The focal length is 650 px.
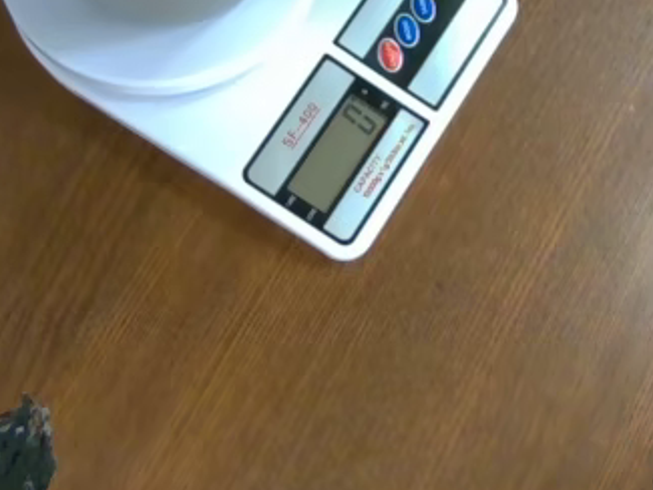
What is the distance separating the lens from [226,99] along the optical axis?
28.4 centimetres

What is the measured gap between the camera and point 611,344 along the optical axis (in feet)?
0.932

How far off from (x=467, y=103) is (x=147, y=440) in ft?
0.683

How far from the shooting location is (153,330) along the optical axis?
11.51 inches

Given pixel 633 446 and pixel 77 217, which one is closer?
pixel 633 446

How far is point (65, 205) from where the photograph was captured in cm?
30.4

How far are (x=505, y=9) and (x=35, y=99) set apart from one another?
22.5cm

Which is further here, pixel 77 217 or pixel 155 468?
pixel 77 217

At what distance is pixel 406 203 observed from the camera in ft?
0.977

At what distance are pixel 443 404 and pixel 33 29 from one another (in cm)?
23.6

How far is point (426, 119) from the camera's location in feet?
0.946

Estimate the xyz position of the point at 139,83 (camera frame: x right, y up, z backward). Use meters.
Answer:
(-0.077, 0.067, -0.274)

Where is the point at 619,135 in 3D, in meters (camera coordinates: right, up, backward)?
(0.139, 0.052, -0.300)

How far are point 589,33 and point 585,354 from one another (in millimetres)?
155

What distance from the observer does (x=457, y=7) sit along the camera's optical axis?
29.5cm

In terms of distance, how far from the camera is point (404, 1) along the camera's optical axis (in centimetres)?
29.3

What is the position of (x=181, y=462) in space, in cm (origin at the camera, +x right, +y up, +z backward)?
(-6.1, -9.2, -28.3)

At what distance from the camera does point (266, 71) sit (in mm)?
286

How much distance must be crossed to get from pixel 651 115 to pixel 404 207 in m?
0.128

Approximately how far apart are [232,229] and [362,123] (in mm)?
76

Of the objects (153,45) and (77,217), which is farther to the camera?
(77,217)
